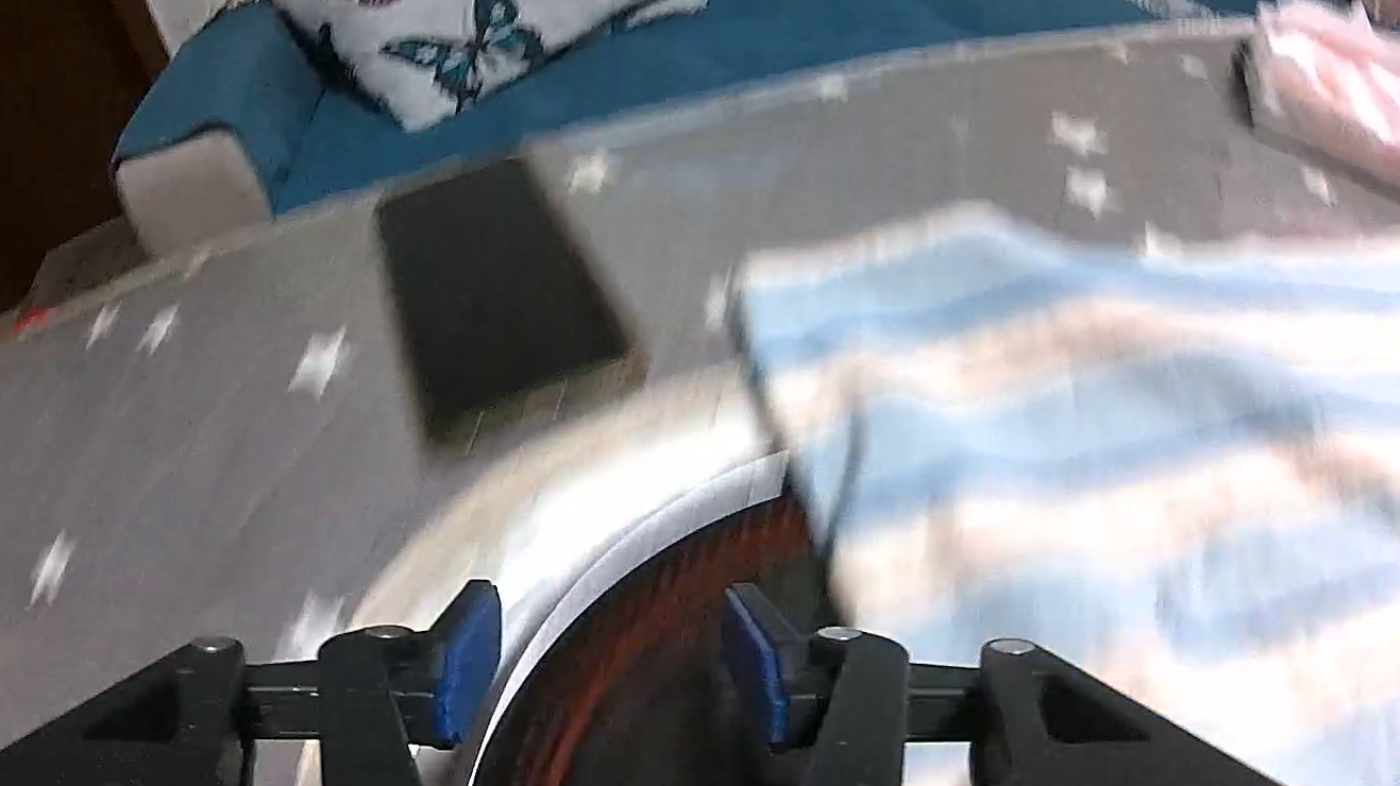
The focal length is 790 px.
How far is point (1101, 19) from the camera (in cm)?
113.2
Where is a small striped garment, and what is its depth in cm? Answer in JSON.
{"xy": [1190, 474], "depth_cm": 19.6}
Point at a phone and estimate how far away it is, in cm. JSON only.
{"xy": [510, 329], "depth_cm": 27.2}
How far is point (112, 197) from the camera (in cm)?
177.1
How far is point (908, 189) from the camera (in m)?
0.303
